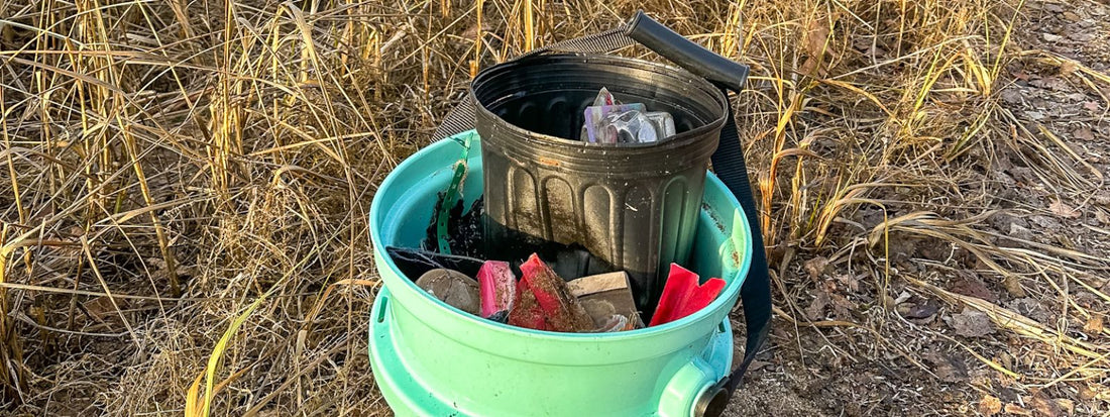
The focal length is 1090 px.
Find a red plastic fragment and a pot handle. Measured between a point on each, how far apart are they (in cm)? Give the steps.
Red plastic fragment: at (547, 300), depth ≈ 82.2 cm
Pot handle: at (686, 53), depth ≈ 84.3 cm
Offset in the image plane ≈ 21.7 cm
Depth offset = 84.3 - 82.2 = 2.1 cm
Distance = sqrt(offset in the image plane^2 + depth offset^2) = sqrt(21.7^2 + 2.1^2) = 21.8 cm
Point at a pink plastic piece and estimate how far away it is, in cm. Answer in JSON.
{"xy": [684, 295], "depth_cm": 86.6}
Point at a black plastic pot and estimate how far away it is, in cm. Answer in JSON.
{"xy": [592, 175], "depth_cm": 78.5}
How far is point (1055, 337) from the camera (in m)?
1.142
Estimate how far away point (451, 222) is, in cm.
99.4
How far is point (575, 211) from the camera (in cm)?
83.1
